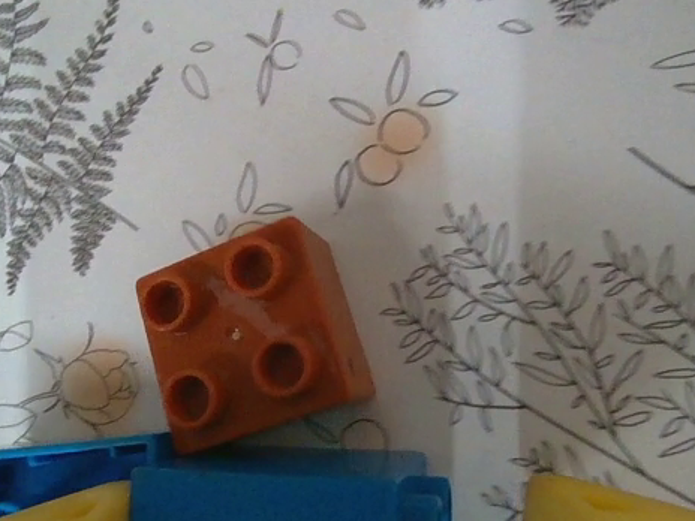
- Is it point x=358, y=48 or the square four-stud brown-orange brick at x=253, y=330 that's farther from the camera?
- I think point x=358, y=48.
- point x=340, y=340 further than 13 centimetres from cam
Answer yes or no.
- No.
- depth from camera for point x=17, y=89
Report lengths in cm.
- The camera is 14.2 centimetres from point x=17, y=89.
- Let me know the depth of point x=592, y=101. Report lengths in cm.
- Maybe 10.7 centimetres.
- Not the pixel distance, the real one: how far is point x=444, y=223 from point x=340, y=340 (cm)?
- That's roughly 3.1 centimetres.
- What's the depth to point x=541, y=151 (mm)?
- It's roughly 107 millimetres from the lens.
